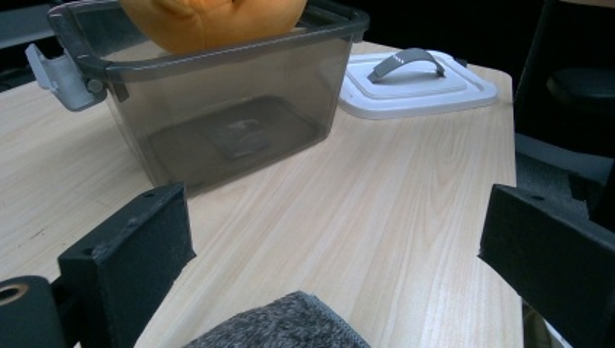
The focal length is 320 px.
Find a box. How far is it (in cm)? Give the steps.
Location: (218, 110)
Edge pixels: (55, 94), (338, 94)
Size in the image = 338 − 55 = 283 px
Physical size ≈ 22.9 cm
Depth = focal length × physical size / size in the image = 320 × 22.9 / 283 = 25.9 cm
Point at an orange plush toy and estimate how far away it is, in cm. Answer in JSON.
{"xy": [189, 25], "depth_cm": 21.8}
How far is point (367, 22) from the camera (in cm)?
28.3
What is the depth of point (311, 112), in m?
0.31
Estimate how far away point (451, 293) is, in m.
0.22
